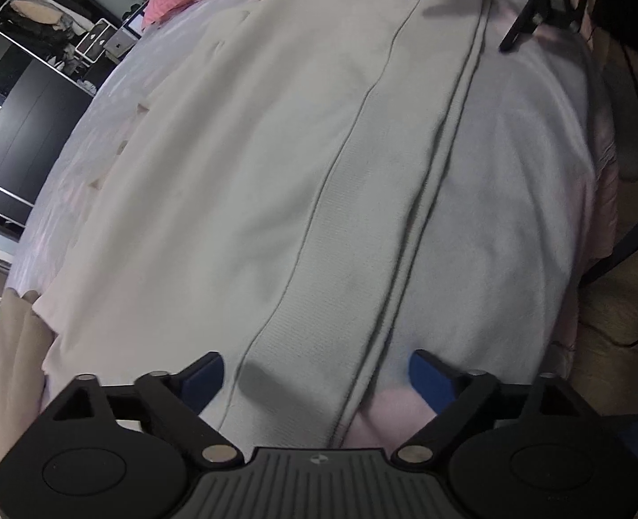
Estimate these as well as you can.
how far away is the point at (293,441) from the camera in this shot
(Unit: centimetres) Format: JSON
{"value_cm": 13.9}
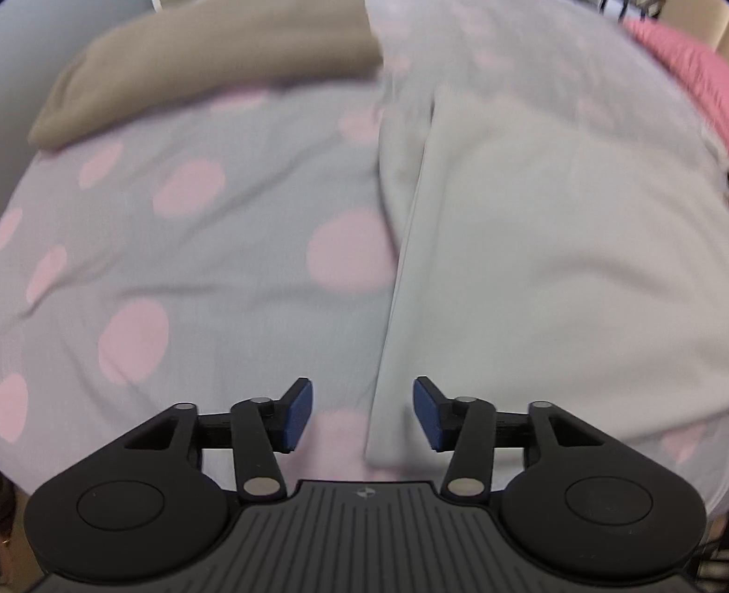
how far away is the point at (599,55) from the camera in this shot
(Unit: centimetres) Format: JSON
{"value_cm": 53.8}
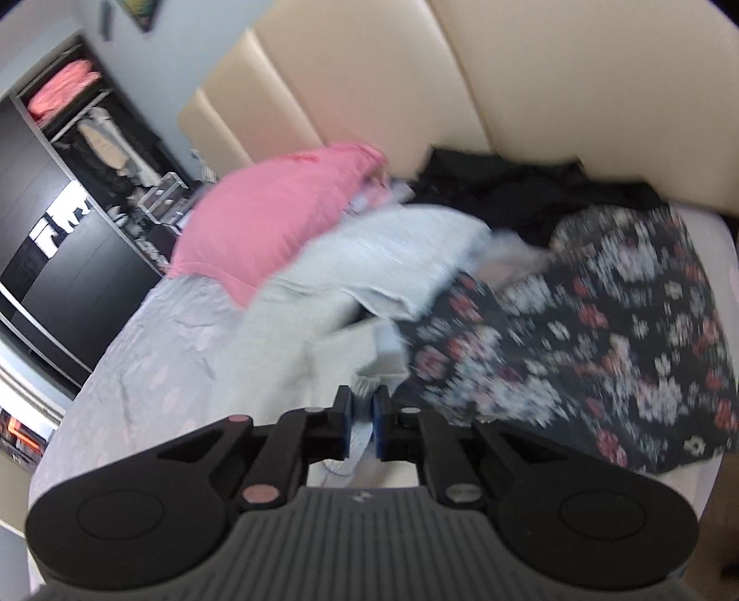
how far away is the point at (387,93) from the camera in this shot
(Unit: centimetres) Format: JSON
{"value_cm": 57.8}
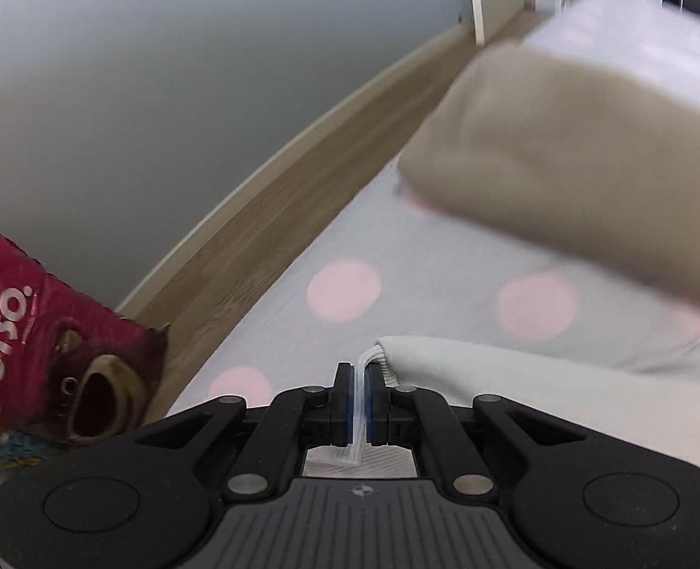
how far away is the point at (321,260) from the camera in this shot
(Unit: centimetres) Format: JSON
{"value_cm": 40.7}
